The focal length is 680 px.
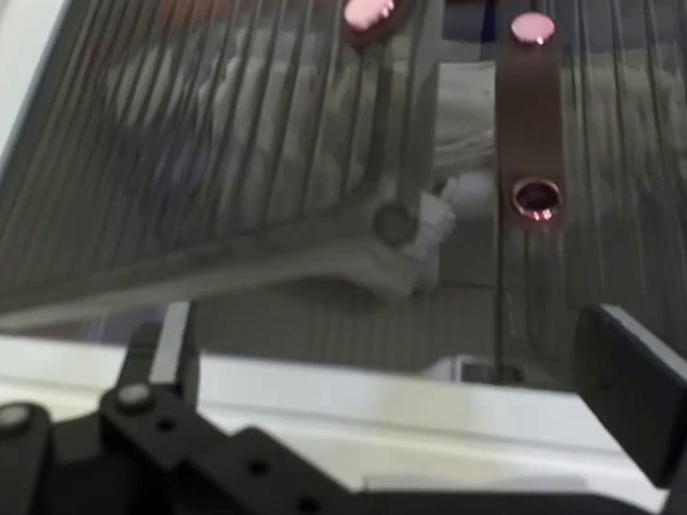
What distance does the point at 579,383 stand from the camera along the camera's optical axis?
6.68 inches

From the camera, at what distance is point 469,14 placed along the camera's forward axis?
1.132 feet

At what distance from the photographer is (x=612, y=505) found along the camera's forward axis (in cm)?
10.0

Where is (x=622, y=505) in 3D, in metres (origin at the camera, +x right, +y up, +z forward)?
(0.038, -0.034, 0.101)

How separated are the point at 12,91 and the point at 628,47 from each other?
25.6cm

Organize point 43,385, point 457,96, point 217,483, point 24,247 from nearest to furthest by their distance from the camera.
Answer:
point 217,483 → point 43,385 → point 24,247 → point 457,96

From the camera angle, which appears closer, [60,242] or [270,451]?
[270,451]

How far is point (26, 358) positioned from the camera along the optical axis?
0.751 feet

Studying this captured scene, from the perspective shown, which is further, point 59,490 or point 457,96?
point 457,96

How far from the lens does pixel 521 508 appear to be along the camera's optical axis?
9.8cm

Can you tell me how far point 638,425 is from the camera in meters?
0.15

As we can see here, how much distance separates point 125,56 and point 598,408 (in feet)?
0.80

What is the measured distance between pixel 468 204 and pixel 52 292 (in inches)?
9.78

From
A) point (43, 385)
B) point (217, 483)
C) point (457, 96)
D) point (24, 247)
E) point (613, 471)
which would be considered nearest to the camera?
point (217, 483)

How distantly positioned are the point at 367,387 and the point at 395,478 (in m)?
0.03

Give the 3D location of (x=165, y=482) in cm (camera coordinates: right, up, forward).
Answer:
(-2.6, -3.3, 9.9)

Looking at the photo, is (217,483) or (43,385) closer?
(217,483)

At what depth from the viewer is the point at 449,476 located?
0.20 meters

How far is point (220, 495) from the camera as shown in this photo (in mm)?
88

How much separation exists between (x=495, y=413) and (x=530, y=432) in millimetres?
11

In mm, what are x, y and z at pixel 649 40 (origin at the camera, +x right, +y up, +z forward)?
(116, 83, 278)

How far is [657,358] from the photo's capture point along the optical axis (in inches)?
5.56

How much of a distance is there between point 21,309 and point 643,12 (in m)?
0.27
